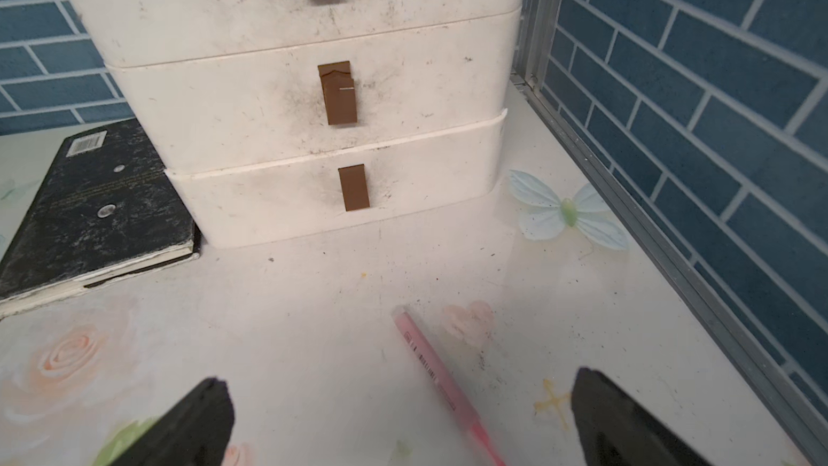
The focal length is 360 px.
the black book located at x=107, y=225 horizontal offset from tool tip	Left by 25.3 cm
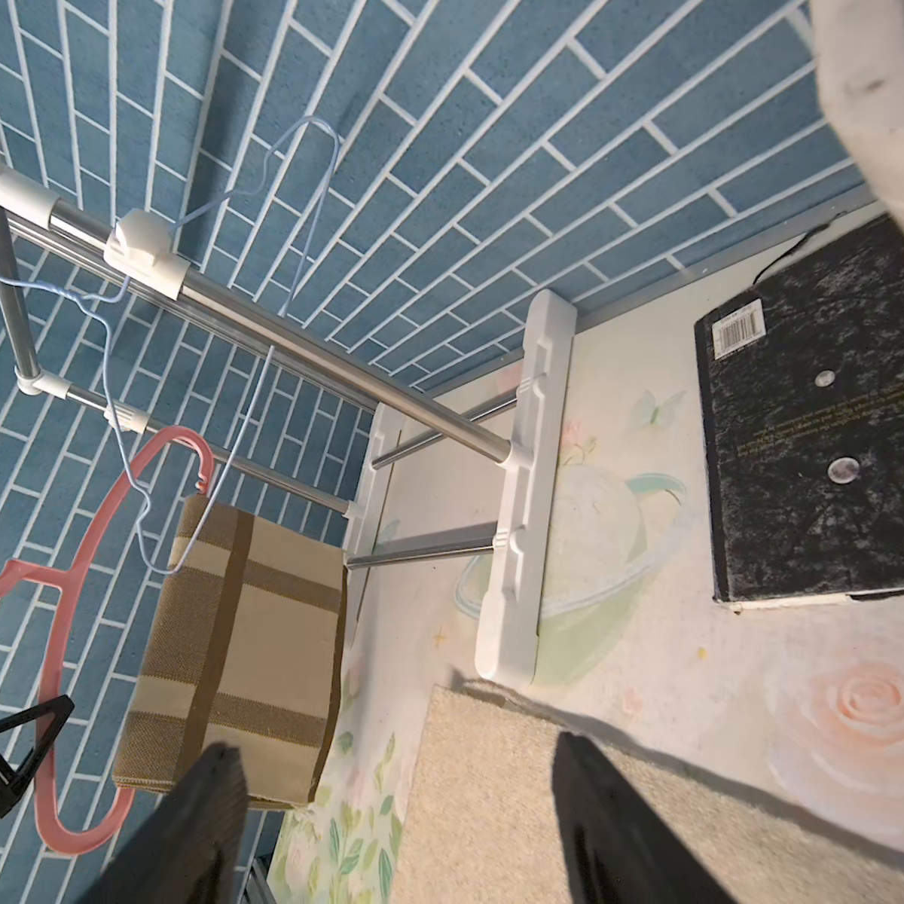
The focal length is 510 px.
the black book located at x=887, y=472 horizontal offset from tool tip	Right by 26.6 cm
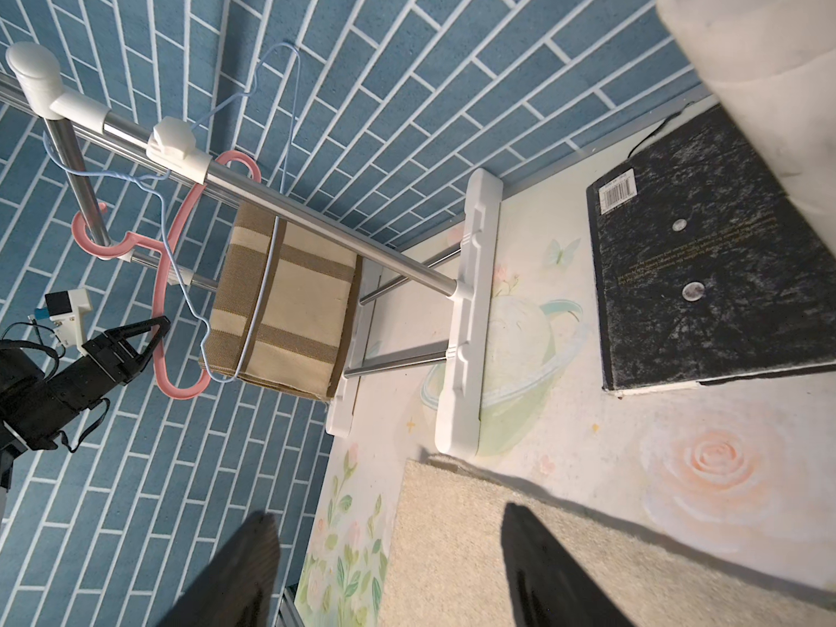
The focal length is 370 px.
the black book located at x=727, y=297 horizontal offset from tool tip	Right by 24.9 cm
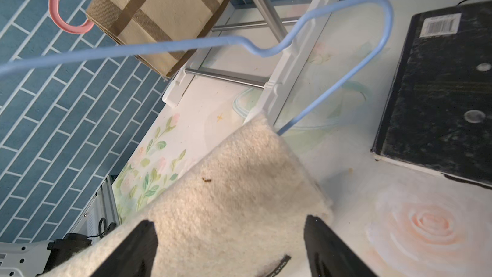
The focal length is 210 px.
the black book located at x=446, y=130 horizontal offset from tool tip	Right by 24.2 cm
